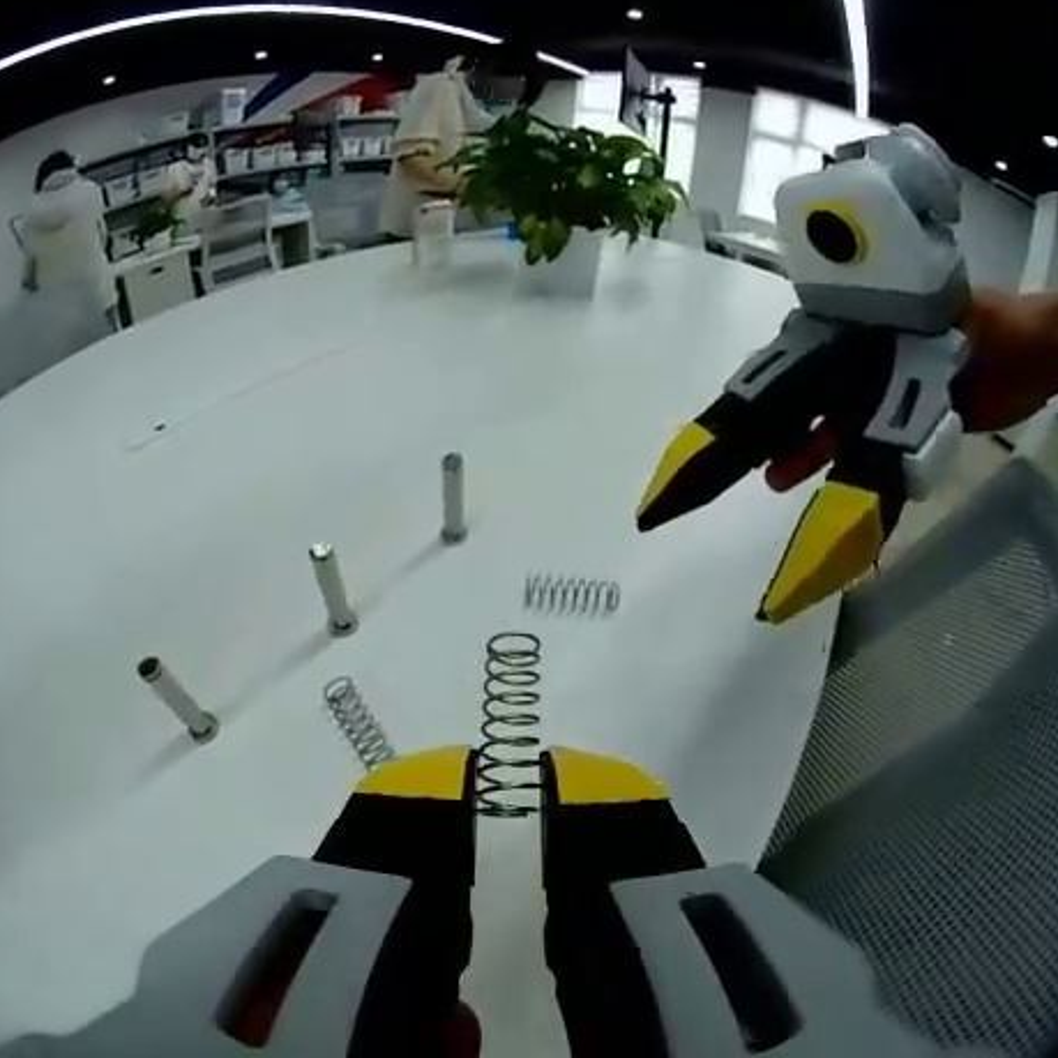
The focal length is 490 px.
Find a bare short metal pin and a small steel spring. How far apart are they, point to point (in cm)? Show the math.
Bare short metal pin: at (323, 556), depth ≈ 20.8 cm
Small steel spring: at (554, 595), depth ≈ 27.4 cm
Gap in the image plane ≈ 11.1 cm
Depth gap = 27.4 - 20.8 = 6.6 cm
Straight-line distance = √(gap in the image plane² + depth gap²) = √(11.1² + 6.6²) = 12.9 cm
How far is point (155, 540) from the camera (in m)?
0.28
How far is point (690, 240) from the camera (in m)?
2.91
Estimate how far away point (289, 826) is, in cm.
16.3
